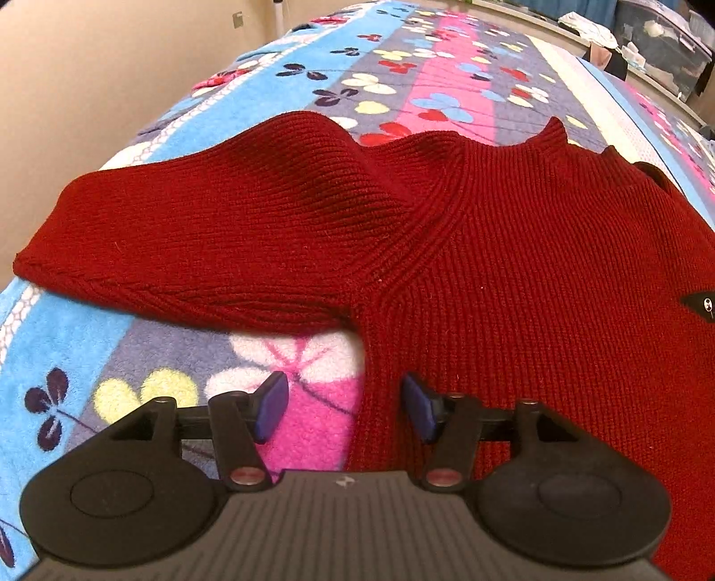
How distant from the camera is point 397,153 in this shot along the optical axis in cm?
25.4

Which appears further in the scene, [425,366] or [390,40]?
[390,40]

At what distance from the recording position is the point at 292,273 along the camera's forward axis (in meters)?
0.185

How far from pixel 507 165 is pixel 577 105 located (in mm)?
433

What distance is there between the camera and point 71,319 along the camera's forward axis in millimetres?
175

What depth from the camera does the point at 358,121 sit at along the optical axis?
1.023 feet

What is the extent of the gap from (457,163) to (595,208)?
0.416 feet

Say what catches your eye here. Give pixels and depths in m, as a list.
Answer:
- dark red knitted sweater (514,268): 0.192 m
- flowered bedspread (313,81): 0.368 m

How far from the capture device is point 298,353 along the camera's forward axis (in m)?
0.176

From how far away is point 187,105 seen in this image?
0.333m

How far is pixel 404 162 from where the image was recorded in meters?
0.247

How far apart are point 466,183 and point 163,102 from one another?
1.444 m

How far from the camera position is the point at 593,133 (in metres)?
0.374

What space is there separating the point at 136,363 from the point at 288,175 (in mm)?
154

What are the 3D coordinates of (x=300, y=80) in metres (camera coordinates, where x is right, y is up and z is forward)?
(-0.061, 0.289, 0.368)

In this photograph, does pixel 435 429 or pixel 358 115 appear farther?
pixel 358 115

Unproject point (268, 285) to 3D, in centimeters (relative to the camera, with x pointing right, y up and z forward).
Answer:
(-4.3, 0.8, 17.9)

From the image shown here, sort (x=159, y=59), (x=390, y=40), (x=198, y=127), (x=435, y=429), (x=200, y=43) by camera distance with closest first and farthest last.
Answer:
(x=435, y=429), (x=198, y=127), (x=390, y=40), (x=159, y=59), (x=200, y=43)
